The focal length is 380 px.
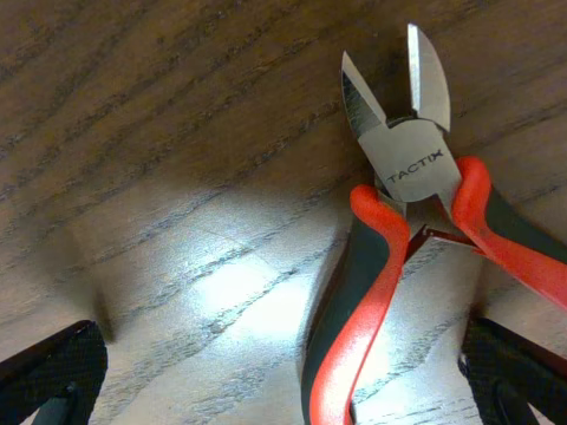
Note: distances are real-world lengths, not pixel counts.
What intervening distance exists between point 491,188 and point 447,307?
34 millimetres

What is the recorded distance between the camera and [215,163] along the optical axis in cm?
7.8

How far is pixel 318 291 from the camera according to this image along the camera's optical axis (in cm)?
9.1

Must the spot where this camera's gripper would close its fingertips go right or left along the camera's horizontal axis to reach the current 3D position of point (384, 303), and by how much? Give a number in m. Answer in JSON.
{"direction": "right", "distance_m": 0.022}

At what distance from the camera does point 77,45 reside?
69mm

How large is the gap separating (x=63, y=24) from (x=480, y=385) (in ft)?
0.381

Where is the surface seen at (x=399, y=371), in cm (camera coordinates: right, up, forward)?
(3.1, -4.2, 10.2)

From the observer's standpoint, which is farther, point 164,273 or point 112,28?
point 164,273

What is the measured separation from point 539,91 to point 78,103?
88mm

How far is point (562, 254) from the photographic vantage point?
7.5 cm

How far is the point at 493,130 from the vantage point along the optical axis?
7.5cm

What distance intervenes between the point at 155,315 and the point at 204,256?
22mm

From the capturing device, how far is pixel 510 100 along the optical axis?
7.2 cm

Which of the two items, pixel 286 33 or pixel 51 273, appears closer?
pixel 286 33

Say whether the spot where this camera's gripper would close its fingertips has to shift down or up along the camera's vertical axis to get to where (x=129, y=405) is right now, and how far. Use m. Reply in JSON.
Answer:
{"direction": "down", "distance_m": 0.021}

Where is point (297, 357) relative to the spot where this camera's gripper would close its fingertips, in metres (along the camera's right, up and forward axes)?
(0.005, -0.003, 0.005)

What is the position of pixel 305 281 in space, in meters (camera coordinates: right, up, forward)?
(0.005, -0.016, 0.090)

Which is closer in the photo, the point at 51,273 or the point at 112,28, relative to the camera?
the point at 112,28

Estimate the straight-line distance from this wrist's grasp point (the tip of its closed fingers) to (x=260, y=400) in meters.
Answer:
0.023

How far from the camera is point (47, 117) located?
0.246ft

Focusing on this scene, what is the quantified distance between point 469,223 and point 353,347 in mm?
35

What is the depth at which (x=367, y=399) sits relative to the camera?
0.107m

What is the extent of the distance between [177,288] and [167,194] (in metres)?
0.025

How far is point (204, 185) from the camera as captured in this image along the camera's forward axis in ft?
0.264

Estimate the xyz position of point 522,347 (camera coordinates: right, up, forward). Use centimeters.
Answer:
(4.7, -2.7, 7.6)
